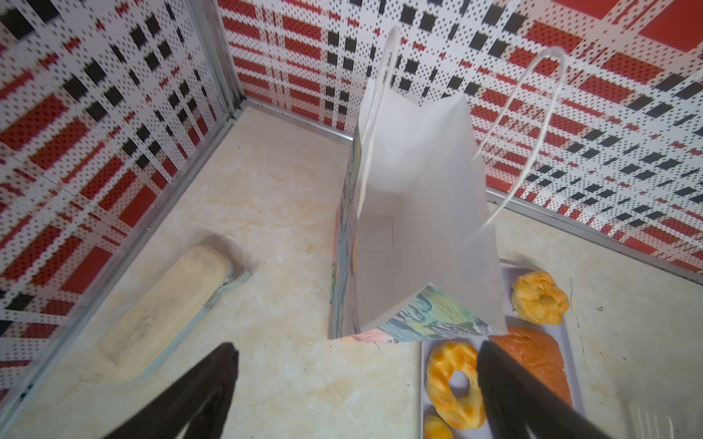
camera depth of point <131, 256>: 0.40 metres.
which nearer point <464, 179> or point <214, 407>: Point <214, 407>.
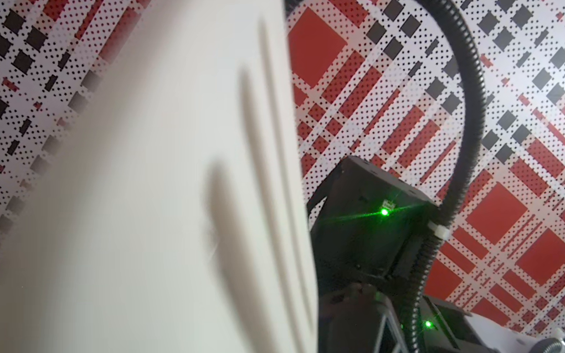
camera depth of point <545, 77>: 0.50 metres.
